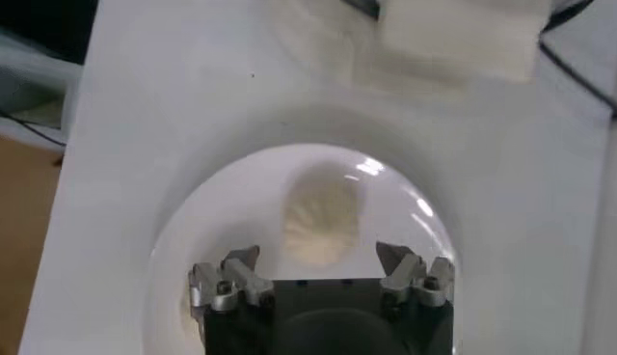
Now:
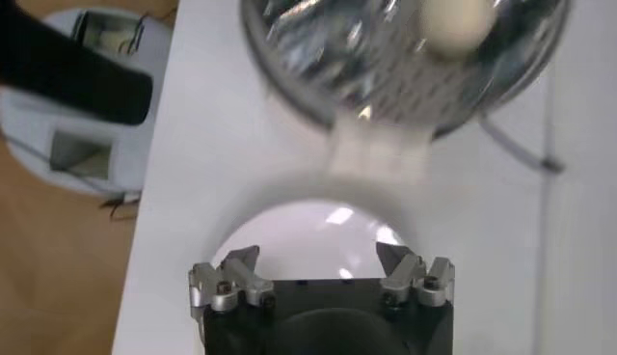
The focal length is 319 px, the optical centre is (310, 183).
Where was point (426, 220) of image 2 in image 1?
[455, 173]
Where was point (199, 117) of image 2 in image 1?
[154, 16]
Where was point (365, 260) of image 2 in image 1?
[377, 222]
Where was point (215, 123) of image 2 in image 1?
[178, 27]
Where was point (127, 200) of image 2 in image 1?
hidden
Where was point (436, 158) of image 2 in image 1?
[471, 94]
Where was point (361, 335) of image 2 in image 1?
on the gripper
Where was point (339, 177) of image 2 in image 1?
[346, 112]
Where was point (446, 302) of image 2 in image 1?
on the gripper
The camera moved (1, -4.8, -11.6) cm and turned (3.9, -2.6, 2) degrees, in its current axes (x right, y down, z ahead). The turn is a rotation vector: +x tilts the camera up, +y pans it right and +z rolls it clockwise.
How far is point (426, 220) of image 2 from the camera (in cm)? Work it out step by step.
In image 1: (455, 173)
Lens distortion: small
With the camera's turn undone = (455, 173) rotated by (-3.9, 2.6, -2) degrees = (473, 189)
Disparity in x = 473 − 426 = 47 px
Pixels from centre = 473 − 310 = 163 px
Depth = (focal length × move right − pixels from centre × move ahead) ÷ disparity = (319 × 1 − 163 × (-11.6)) ÷ 47 = (319 − (-1890.8)) ÷ 47 = 2209.8 ÷ 47 = 47.0 cm
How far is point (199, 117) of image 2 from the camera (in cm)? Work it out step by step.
In image 1: (154, 16)
Lens distortion: small
With the camera's turn undone = (154, 16) rotated by (-3.9, 2.6, -2) degrees = (171, 51)
Disparity in y = 51 − 117 = -66 px
Pixels from centre = 51 − 183 = -132 px
Depth = (focal length × move down − pixels from centre × move ahead) ÷ disparity = (319 × (-4.8) − (-132) × (-11.6)) ÷ (-66) = (-1531.2 − 1531.2) ÷ (-66) = -3062.4 ÷ (-66) = 46.4 cm
